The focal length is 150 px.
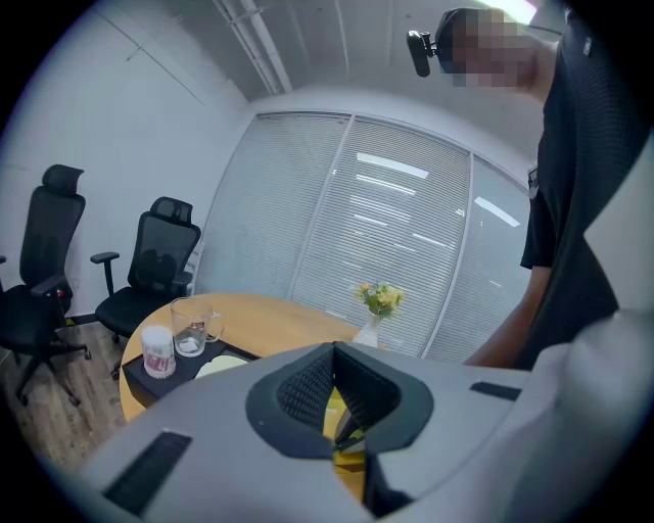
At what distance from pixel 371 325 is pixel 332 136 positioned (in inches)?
56.80

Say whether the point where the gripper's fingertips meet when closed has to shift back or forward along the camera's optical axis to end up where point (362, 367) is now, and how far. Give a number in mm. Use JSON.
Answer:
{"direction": "back", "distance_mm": 33}

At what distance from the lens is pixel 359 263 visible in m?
1.041

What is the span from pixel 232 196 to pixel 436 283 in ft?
6.056

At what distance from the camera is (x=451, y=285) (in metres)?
0.921

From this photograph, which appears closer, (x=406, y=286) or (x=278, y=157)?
(x=406, y=286)

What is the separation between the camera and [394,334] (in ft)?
3.234

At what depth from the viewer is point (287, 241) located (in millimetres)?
1133

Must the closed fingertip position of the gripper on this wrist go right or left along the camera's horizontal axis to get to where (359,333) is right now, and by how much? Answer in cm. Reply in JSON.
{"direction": "right", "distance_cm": 11.1}

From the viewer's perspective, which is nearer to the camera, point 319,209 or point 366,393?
point 366,393

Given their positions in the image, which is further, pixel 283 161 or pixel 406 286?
pixel 283 161

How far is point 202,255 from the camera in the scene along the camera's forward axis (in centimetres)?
128.2

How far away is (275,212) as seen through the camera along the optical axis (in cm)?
115.9

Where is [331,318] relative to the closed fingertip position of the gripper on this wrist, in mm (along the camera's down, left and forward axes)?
(293, -10, 826)

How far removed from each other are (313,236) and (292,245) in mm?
169

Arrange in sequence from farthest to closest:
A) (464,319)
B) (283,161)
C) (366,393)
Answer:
1. (283,161)
2. (464,319)
3. (366,393)

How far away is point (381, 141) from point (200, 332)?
154.4cm

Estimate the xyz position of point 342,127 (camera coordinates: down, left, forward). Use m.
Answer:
(-1.197, -0.124, 1.092)

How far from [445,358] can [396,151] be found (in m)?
1.666

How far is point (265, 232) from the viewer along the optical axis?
3.836ft

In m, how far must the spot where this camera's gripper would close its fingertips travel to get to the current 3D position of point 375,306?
0.497

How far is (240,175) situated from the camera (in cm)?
123.3

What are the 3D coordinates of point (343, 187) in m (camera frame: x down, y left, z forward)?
(-0.563, -0.113, 1.073)

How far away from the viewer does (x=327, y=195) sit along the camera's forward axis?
3.579 feet

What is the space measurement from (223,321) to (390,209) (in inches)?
45.21

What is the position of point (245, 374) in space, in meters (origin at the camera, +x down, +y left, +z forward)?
(0.056, 0.041, 0.062)

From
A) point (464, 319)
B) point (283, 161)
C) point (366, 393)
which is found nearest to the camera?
point (366, 393)
